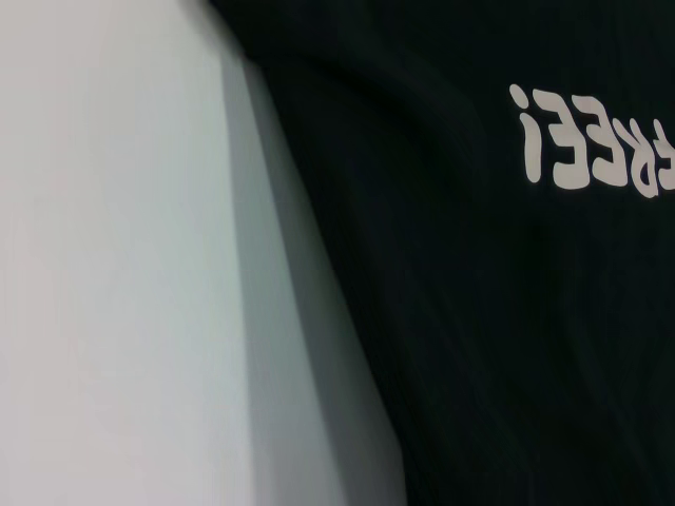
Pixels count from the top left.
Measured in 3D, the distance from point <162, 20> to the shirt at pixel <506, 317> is 0.169 metres.
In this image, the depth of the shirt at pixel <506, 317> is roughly 0.260 metres.
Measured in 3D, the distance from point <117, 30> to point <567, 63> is 0.256 metres.
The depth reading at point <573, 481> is 0.257 metres.
